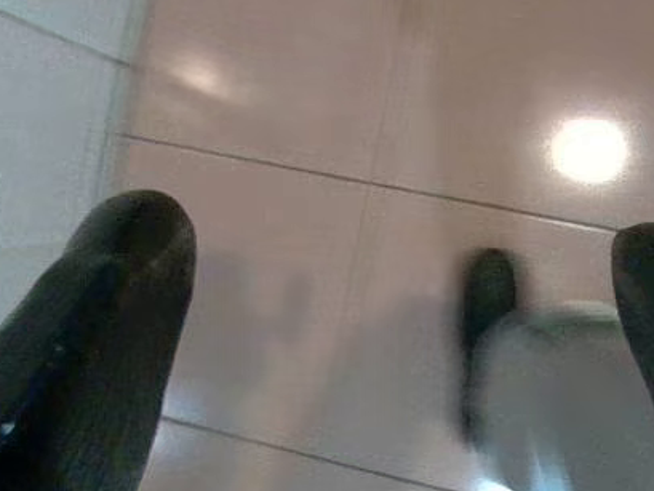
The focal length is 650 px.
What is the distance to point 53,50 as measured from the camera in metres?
0.545

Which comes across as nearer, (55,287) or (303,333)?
(55,287)

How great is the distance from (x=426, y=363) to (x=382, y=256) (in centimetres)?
11.3

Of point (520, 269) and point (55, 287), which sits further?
point (520, 269)

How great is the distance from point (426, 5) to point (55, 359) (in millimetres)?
605

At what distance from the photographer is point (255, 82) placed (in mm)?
642

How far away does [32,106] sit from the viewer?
538 millimetres

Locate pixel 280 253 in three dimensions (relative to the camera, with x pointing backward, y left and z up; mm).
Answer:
(-653, 46, -8)

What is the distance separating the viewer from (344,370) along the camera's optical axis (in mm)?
651

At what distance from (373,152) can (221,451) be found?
0.340m

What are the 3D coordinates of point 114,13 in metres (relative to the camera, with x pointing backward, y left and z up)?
(-0.622, 0.206, 0.225)

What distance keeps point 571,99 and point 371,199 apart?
212 millimetres

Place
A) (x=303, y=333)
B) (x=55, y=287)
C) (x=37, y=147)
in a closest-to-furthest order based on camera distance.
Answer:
(x=55, y=287)
(x=37, y=147)
(x=303, y=333)

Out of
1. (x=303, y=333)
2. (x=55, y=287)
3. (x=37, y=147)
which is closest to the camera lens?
(x=55, y=287)

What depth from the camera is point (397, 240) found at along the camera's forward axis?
629 mm

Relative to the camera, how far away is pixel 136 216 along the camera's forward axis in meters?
0.090

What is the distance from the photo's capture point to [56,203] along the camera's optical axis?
0.616 metres

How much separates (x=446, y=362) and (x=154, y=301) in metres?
0.577

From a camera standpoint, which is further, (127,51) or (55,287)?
(127,51)

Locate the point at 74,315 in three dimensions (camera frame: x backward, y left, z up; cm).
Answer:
(-6.8, 2.6, -0.7)

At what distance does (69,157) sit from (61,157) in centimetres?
1.2

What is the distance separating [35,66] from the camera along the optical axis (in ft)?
1.737

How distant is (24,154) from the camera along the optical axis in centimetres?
54.5
